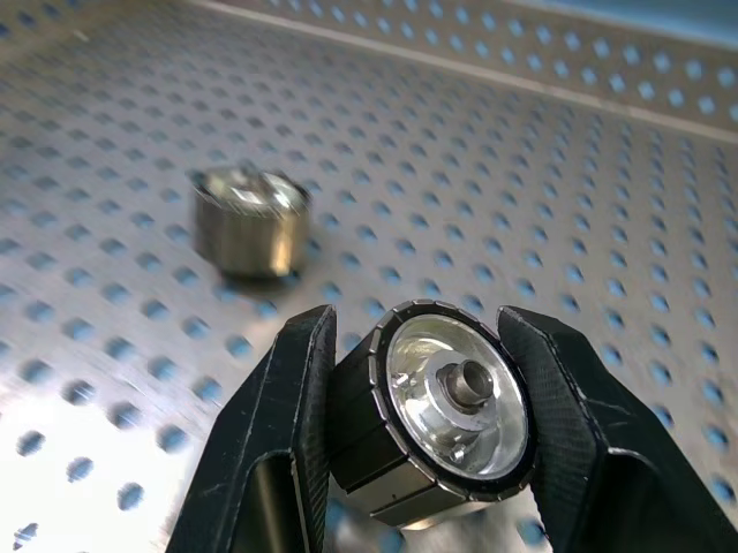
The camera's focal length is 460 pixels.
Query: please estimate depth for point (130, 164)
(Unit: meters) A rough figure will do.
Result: 0.20 meters
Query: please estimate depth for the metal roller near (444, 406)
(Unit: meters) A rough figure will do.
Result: 0.08 meters
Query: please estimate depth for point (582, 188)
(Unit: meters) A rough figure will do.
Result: 0.21 meters
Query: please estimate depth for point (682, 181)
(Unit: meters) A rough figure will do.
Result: 0.22 meters
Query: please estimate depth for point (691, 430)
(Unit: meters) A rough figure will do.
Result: 0.14 meters
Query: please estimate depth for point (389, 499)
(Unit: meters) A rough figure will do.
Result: 0.08 meters
